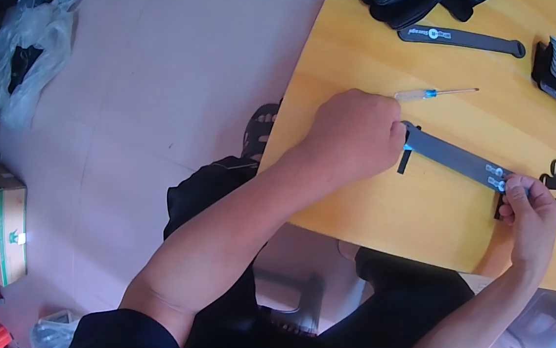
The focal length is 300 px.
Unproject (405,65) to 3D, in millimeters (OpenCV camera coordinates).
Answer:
(149, -132, 324)

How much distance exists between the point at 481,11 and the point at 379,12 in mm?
168

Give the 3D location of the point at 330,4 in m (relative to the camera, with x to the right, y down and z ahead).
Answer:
(0.055, -0.207, 0.326)

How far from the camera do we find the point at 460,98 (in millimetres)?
320

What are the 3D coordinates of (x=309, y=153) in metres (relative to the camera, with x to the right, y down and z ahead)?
(0.028, -0.018, 0.266)

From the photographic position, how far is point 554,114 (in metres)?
0.301

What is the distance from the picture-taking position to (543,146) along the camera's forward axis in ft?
1.005

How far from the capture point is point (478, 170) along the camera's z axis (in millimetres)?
320

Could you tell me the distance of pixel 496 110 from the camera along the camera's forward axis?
12.34 inches

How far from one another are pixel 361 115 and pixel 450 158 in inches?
5.94

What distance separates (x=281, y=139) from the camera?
343 millimetres

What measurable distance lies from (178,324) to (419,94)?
375mm

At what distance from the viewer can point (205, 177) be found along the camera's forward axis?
1.322 ft

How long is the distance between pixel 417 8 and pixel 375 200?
9.37 inches

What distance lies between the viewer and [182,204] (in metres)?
0.362

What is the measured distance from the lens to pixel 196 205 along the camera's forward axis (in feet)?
1.175
